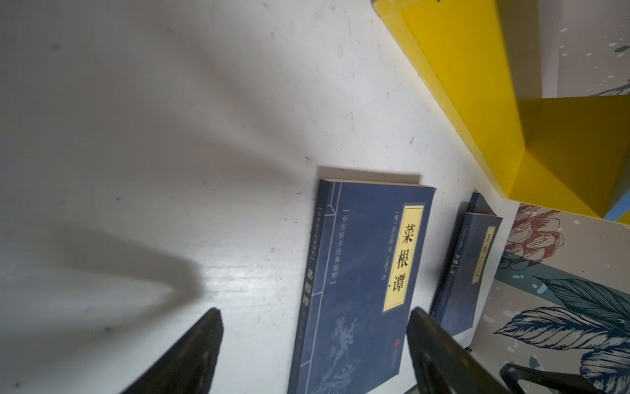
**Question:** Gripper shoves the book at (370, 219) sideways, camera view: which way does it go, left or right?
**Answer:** right

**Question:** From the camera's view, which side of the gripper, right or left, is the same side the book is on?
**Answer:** right

